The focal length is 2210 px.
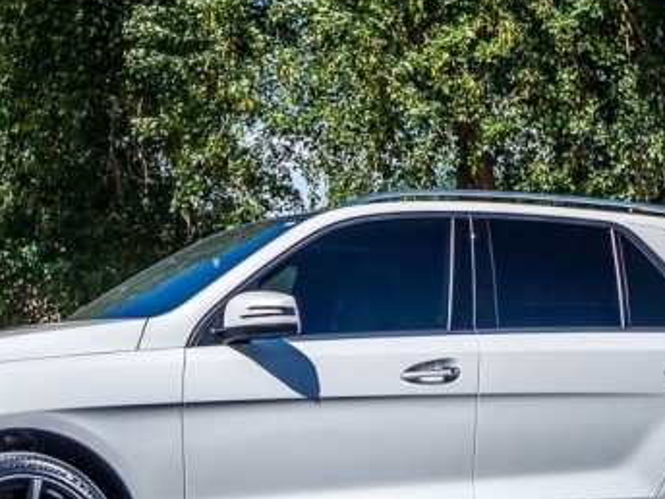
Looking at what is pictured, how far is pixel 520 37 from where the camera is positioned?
15.1 metres

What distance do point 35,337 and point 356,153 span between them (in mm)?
7422

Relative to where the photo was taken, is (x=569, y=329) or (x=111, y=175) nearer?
(x=569, y=329)

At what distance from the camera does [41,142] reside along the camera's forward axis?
1761 centimetres

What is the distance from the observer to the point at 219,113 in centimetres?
1602

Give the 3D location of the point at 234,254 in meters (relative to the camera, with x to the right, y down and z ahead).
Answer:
(-0.38, 0.02, 8.71)

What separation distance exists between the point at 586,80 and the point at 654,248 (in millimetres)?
6633

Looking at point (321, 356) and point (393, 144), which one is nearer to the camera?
point (321, 356)

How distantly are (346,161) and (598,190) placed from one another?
69.9 inches

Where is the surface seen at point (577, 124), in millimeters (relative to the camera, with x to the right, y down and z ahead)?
(1652, -842, 14971)

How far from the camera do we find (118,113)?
1743 centimetres

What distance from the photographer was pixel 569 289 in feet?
29.1

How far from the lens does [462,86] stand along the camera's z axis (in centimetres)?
1488

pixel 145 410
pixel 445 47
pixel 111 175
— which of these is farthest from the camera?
pixel 111 175

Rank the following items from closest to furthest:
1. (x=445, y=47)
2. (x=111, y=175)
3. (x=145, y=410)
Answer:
1. (x=145, y=410)
2. (x=445, y=47)
3. (x=111, y=175)

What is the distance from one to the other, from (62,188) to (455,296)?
988 cm

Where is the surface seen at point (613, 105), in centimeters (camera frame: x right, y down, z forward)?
(202, -103, 1592)

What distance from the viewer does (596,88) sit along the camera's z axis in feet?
52.0

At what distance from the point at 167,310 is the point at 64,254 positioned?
1006cm

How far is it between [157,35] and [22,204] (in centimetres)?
280

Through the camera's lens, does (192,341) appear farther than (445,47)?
No

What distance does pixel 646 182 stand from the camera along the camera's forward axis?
15583 millimetres

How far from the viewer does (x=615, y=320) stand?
8.88m
